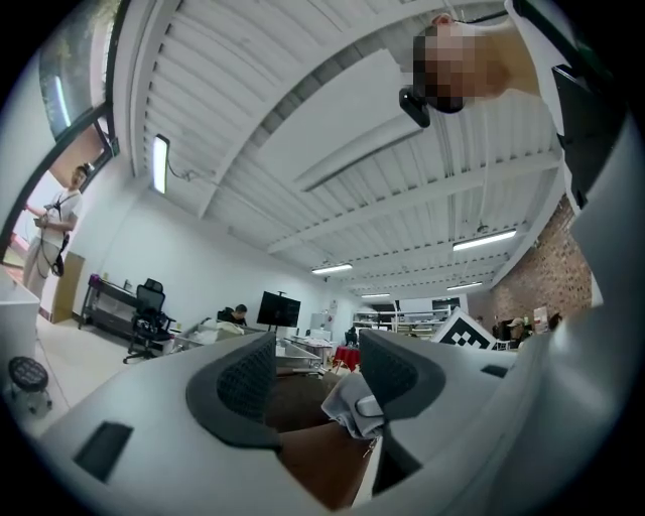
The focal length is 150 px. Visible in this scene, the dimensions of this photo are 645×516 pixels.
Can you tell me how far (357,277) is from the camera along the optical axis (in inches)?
200.56

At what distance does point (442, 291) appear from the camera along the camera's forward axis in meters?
4.567

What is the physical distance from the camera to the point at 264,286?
3791mm

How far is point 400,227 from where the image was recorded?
259.8 cm

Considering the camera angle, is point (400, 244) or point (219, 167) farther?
point (400, 244)

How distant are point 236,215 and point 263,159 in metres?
1.882

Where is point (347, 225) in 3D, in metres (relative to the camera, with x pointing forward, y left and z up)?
(2.418, -0.413, 0.508)

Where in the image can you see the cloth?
[348,398]

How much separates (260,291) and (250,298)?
1.071ft

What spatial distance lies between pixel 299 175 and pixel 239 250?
2652 millimetres

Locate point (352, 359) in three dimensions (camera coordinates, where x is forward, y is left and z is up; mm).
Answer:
(2862, -653, -2207)

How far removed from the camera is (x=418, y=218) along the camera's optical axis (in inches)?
90.14

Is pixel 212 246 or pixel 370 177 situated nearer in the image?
pixel 370 177

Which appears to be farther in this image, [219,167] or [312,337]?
[312,337]

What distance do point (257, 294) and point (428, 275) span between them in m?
4.774

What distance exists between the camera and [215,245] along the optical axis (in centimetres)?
296.1

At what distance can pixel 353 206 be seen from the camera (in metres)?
2.318

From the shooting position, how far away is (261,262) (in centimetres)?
384.7
